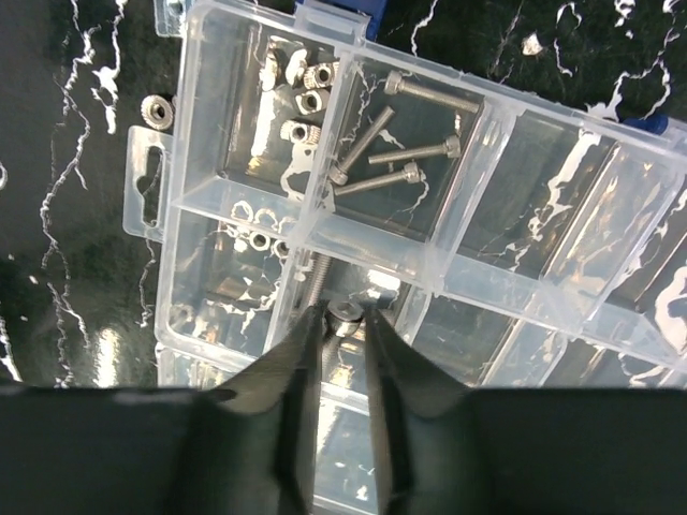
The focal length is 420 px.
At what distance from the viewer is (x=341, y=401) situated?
180 mm

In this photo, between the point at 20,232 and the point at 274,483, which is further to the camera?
the point at 20,232

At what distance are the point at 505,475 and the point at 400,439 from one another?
25 mm

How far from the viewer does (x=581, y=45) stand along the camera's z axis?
0.472ft

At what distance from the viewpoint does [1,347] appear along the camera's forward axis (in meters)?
0.247

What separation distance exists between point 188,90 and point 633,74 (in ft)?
0.498

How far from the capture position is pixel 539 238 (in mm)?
175

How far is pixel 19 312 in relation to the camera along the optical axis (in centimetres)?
23.3

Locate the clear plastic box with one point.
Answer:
(183, 181)

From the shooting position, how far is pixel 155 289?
8.42 inches

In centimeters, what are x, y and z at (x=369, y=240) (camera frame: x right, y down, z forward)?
(0.9, -0.8, 16.8)

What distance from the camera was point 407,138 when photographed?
164 mm

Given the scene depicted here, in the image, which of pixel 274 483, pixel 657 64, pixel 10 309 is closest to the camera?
pixel 274 483

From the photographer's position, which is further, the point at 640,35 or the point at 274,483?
the point at 640,35

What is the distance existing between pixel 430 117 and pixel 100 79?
0.136 metres

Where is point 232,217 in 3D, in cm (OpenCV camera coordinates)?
(-4.2, -1.6, 15.2)

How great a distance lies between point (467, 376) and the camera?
0.689 ft

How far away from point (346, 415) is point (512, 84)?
180 mm
